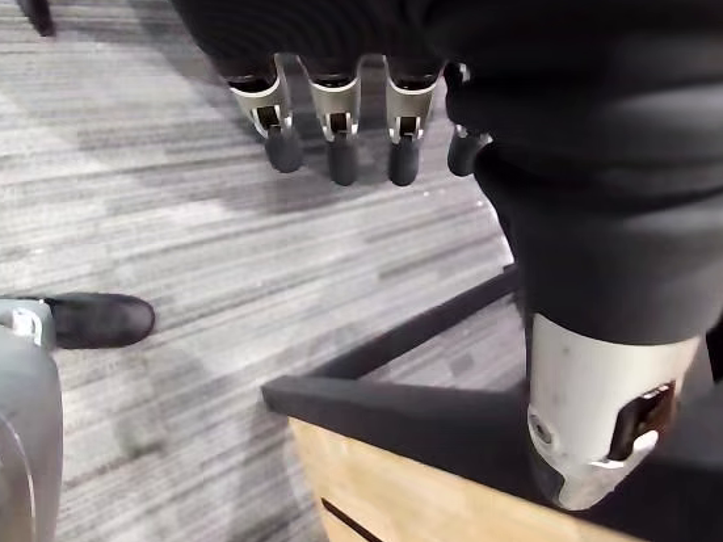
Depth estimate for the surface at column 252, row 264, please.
25in
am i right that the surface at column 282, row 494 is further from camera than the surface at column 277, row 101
yes
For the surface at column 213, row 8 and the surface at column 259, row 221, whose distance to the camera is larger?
the surface at column 259, row 221
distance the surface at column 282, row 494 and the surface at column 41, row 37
29in
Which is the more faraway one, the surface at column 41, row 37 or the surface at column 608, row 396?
the surface at column 41, row 37
